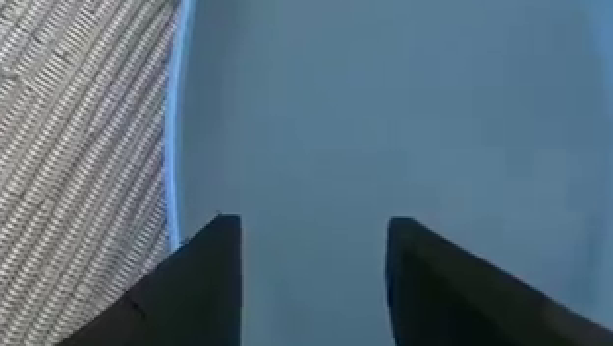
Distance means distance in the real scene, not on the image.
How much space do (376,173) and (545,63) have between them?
10.9 cm

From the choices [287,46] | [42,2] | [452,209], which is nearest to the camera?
[42,2]

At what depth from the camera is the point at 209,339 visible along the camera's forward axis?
0.07m

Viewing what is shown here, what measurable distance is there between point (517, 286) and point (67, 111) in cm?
10.2

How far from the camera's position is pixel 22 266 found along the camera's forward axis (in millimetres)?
133

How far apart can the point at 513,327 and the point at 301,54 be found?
0.399 ft

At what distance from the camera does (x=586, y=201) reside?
0.932 ft

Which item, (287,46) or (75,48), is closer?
(75,48)

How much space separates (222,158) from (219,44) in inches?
1.13

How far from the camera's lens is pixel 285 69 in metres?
0.17

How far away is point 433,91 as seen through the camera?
0.22 m

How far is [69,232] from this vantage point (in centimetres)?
14.0

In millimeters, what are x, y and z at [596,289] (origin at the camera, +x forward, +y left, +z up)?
(284, -123, -49)

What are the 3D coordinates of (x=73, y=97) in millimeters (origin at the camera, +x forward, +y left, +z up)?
(140, 53, 17)

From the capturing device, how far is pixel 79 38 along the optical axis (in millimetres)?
141

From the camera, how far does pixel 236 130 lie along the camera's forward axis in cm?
16.3

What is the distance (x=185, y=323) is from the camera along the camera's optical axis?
0.07 meters

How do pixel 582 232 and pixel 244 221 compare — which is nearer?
pixel 244 221

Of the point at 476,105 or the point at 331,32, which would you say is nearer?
the point at 331,32

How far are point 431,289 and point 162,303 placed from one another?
1.40 inches

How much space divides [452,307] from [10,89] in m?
0.10

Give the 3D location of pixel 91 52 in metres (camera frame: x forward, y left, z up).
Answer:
(0.143, 0.050, 0.028)

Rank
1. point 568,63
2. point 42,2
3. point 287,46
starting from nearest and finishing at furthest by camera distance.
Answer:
point 42,2
point 287,46
point 568,63
